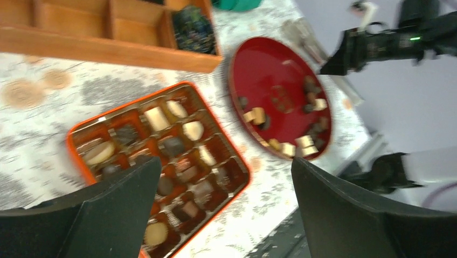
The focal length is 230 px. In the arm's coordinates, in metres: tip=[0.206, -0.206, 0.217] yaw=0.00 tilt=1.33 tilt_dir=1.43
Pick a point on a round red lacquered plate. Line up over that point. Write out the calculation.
Round red lacquered plate: pixel (269, 71)
Going straight down, the gripper lands at: (149, 199)
Offset right in the image ≈ 0.227 m
Offset up in the image ≈ 0.306 m
Image right, in the arm's axes = (cos(yaw), sin(yaw)) = (cos(0.00), sin(0.00)) = (1.000, 0.000)
Image up, in the arm's axes = (-sin(yaw), cos(yaw)) = (0.000, 1.000)
Move = offset right × image right + offset up × image up = 0.227 × (1.000, 0.000) + 0.306 × (0.000, 1.000) = (0.227, 0.306) m
New position = tip + move = (0.206, -0.206) + (0.227, 0.306) = (0.433, 0.100) m
Length of the move = √(0.227² + 0.306²) = 0.381 m
Already lined up (within 0.02 m)? 0.381 ≥ 0.02, so no
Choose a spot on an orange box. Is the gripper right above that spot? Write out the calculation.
Orange box: pixel (208, 183)
Going straight down, the gripper lands at: (149, 199)
Offset right in the image ≈ 0.074 m
Offset up in the image ≈ 0.026 m
Image right, in the arm's axes = (cos(yaw), sin(yaw)) = (cos(0.00), sin(0.00)) = (1.000, 0.000)
Image up, in the arm's axes = (-sin(yaw), cos(yaw)) = (0.000, 1.000)
Move = offset right × image right + offset up × image up = 0.074 × (1.000, 0.000) + 0.026 × (0.000, 1.000) = (0.074, 0.026) m
New position = tip + move = (0.206, -0.206) + (0.074, 0.026) = (0.280, -0.180) m
Length of the move = √(0.074² + 0.026²) = 0.078 m
Lined up (within 0.02 m)? 0.078 ≥ 0.02, so no
